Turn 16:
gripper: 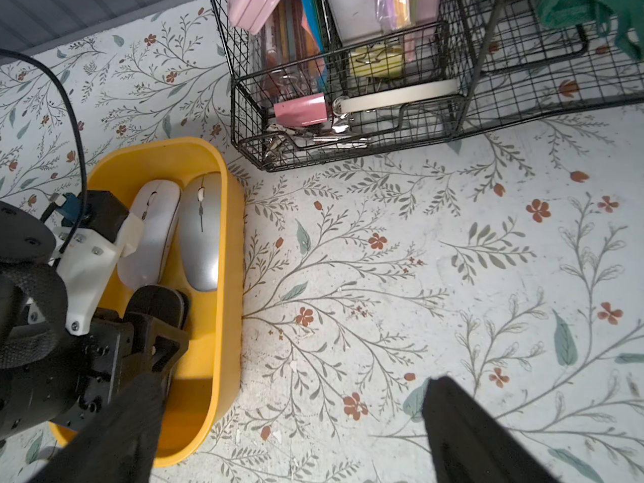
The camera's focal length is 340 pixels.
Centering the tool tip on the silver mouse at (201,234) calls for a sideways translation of 9 cm to the left.
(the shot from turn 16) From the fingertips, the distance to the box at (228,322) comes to 19 cm.
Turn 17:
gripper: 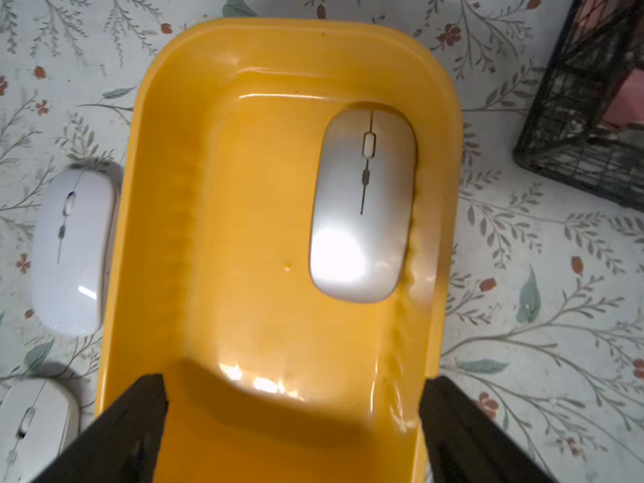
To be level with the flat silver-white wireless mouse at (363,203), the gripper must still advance 11 cm.
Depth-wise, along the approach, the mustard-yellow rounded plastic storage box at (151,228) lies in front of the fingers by 10 cm.
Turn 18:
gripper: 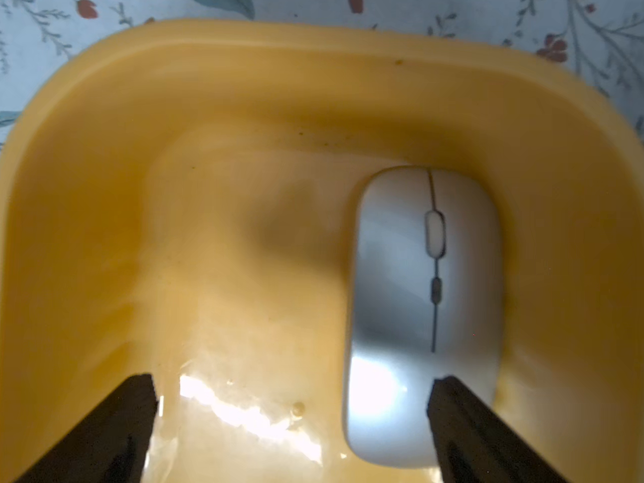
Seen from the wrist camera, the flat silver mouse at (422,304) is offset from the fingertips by 4 cm to the right.
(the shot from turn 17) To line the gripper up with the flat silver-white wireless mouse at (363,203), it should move 4 cm to the right and 0 cm up.
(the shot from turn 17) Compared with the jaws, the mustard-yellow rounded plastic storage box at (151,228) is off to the left.
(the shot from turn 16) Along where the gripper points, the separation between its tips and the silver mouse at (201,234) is 22 cm.
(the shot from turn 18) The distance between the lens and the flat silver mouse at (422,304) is 12 cm.
